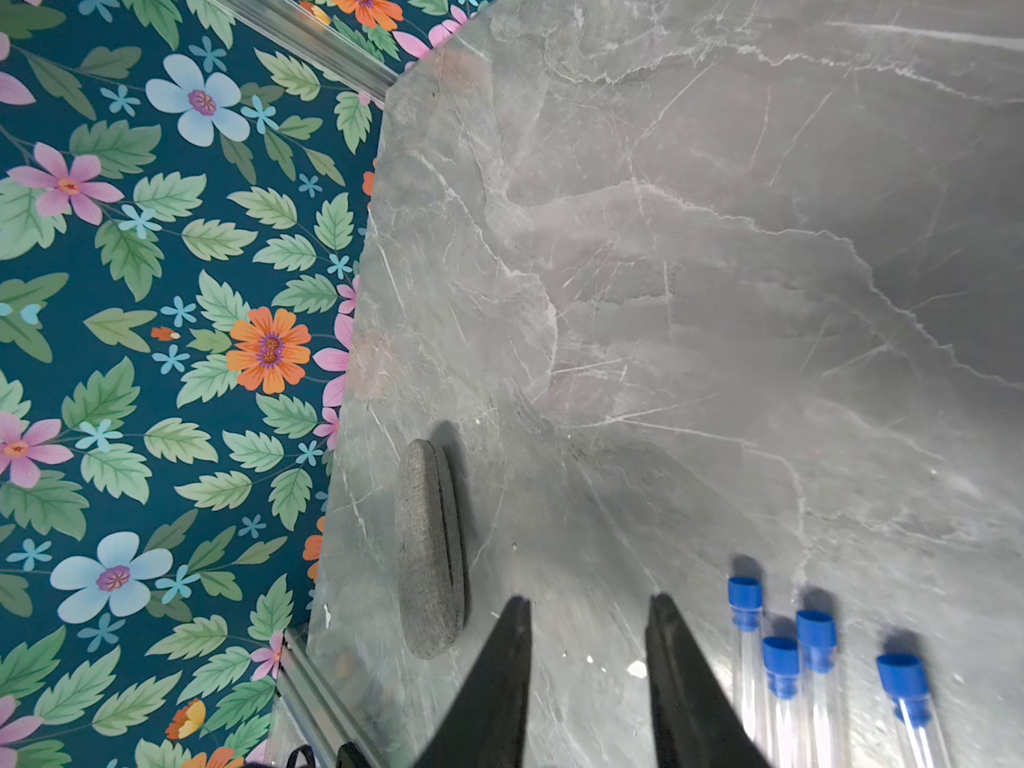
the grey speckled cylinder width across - 0.055m
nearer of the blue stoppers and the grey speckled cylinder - The blue stoppers
